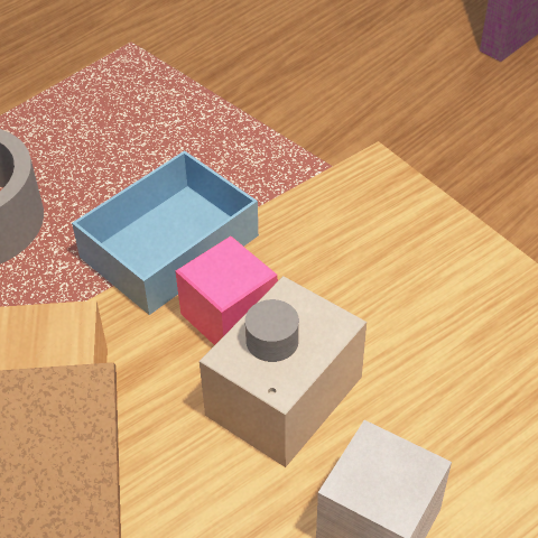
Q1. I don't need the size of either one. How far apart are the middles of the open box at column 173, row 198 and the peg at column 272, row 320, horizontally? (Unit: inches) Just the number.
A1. 5.7

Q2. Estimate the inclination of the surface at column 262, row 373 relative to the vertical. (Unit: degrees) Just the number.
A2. 90

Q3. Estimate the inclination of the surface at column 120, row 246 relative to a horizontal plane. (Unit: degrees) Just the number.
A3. 0

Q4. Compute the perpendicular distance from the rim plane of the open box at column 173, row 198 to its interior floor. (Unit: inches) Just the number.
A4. 1.3

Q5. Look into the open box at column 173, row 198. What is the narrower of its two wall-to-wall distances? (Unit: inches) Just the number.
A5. 2.8

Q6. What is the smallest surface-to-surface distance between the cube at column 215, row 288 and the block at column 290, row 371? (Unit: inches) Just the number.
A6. 0.4

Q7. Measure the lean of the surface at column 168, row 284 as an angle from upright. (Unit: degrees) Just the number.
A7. 0

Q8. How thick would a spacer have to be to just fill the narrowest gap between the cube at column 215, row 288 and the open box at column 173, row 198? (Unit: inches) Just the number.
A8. 0.6

